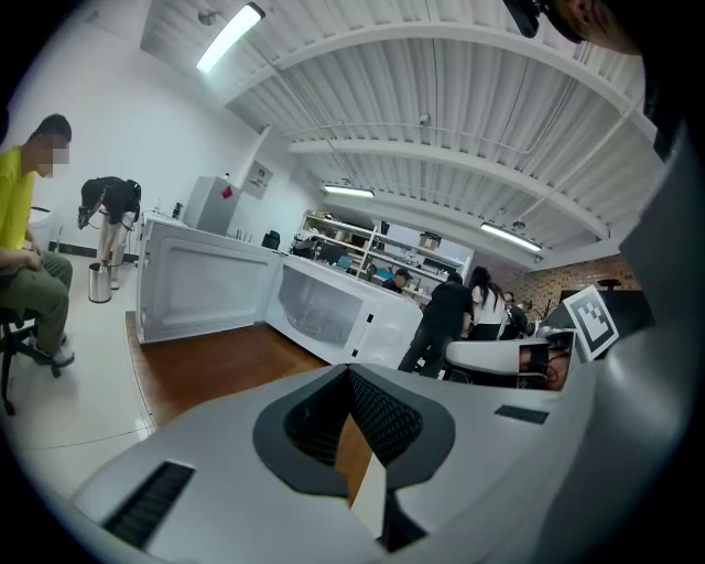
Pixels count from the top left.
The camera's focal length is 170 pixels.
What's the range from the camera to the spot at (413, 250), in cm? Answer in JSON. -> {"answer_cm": 347}
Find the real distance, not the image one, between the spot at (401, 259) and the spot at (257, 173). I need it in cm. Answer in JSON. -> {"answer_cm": 335}
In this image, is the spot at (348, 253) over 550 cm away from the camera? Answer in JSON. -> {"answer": false}
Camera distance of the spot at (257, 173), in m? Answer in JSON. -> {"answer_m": 2.42}
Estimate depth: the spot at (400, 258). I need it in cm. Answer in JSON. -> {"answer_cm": 364}
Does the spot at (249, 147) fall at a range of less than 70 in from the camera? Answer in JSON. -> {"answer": false}
